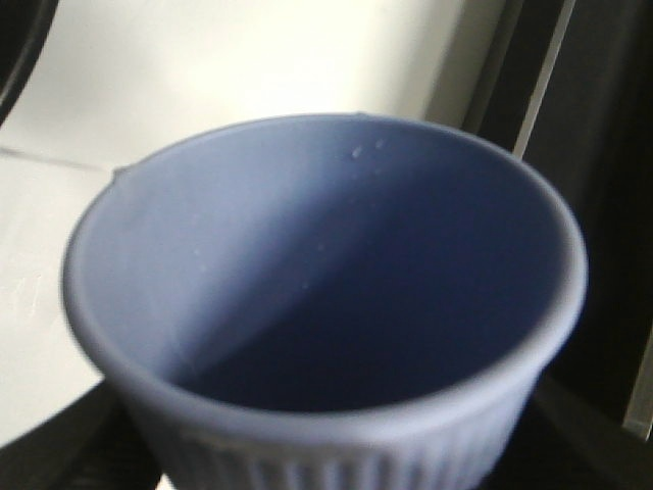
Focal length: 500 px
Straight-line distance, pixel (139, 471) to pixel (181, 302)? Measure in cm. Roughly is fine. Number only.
5
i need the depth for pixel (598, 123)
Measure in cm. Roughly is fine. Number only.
31
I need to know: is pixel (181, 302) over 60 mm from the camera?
yes
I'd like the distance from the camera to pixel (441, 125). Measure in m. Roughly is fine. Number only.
0.34
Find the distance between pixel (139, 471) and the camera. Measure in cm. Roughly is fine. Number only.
6
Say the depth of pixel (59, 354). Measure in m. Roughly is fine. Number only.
0.33
